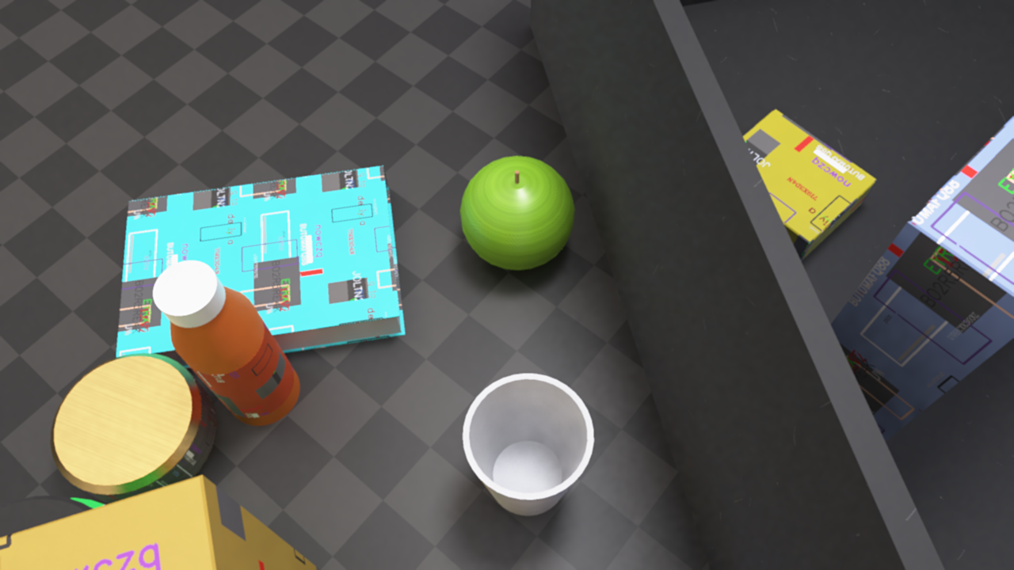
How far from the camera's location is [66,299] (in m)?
0.538

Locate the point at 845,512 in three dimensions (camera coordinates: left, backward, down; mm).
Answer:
(-112, -268, 76)

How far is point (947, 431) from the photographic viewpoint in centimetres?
48.0

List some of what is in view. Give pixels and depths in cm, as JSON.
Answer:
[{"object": "bottle", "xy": [226, 343], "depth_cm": 40.7}, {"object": "can", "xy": [133, 427], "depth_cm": 45.7}]

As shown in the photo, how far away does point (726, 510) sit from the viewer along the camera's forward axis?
39.6 cm

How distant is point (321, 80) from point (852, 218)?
0.405m

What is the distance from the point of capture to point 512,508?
44.3 cm

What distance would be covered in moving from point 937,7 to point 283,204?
21.12 inches

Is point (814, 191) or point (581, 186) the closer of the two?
point (814, 191)

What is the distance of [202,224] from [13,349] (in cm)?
14.4

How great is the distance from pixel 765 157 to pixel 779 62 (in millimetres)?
122

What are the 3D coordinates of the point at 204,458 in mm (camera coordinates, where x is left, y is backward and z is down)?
(178, -476, 102)

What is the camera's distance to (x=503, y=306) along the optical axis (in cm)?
52.9

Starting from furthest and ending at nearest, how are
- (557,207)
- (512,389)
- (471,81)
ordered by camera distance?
(471,81)
(557,207)
(512,389)

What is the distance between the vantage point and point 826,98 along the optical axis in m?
0.607

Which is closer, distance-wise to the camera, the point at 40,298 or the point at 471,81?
the point at 40,298

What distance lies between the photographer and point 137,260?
0.519m

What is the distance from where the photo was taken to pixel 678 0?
353 millimetres
